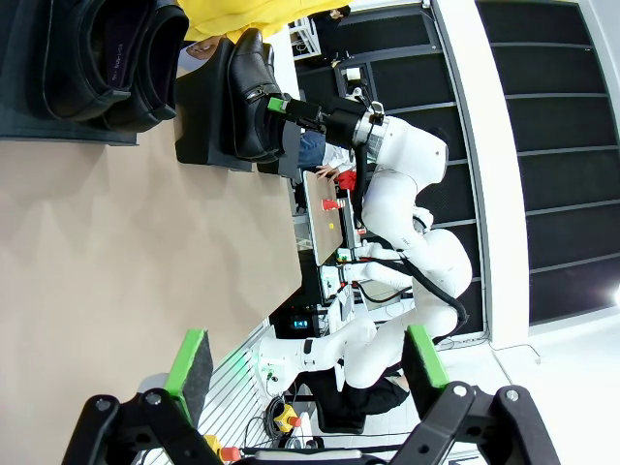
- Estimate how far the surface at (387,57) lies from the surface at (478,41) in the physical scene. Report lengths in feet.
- 4.4 feet
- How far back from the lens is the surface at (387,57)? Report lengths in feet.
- 14.9 feet
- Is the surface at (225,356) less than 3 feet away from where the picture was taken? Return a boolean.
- True
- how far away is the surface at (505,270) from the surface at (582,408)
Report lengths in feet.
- 7.0 feet
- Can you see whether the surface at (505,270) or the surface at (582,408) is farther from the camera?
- The surface at (505,270)
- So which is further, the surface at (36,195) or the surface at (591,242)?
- The surface at (591,242)
